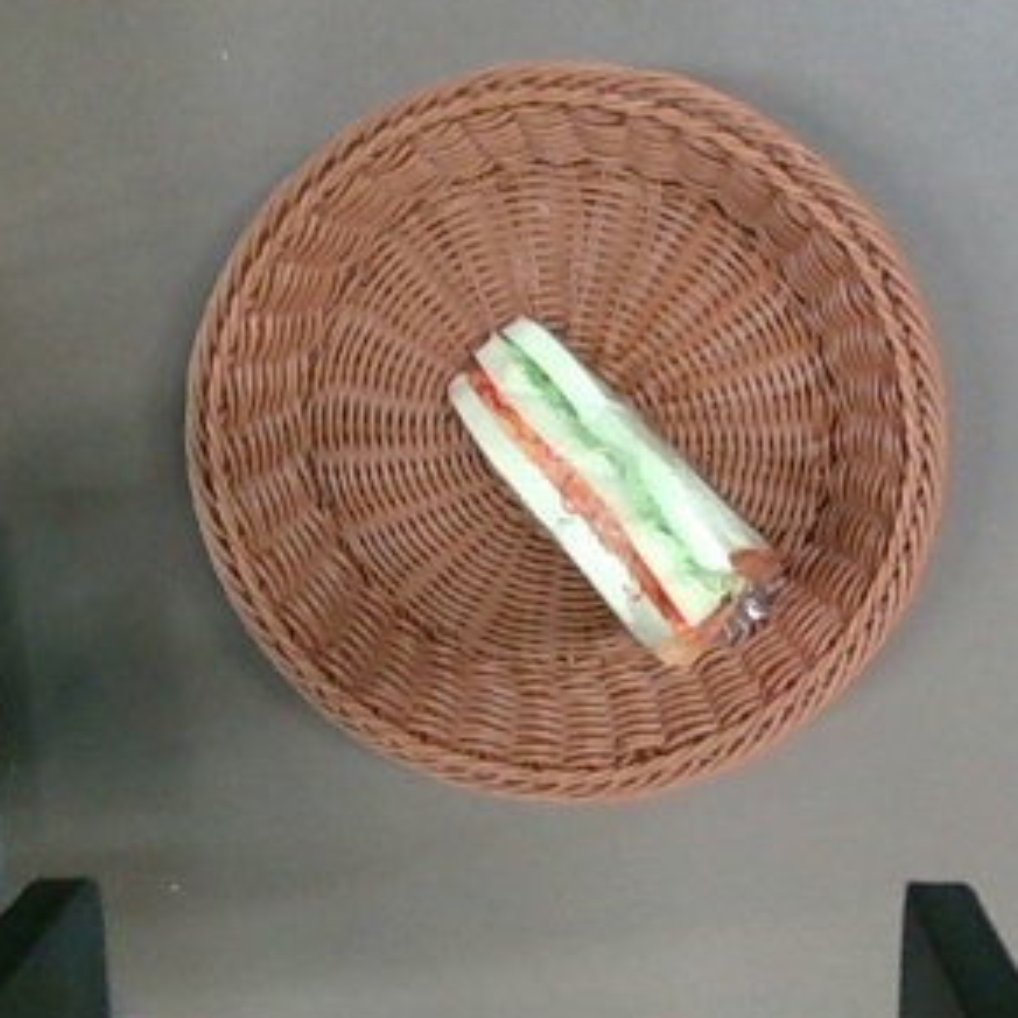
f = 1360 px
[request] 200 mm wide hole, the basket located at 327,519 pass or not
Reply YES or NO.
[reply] NO
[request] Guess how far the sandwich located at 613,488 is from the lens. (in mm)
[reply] The sandwich located at 613,488 sits about 491 mm away.
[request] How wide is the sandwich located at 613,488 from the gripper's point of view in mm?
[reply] The sandwich located at 613,488: about 54 mm.
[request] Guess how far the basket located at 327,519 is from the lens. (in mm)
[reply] 575 mm.
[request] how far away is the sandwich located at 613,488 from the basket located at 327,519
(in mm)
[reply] About 148 mm apart.
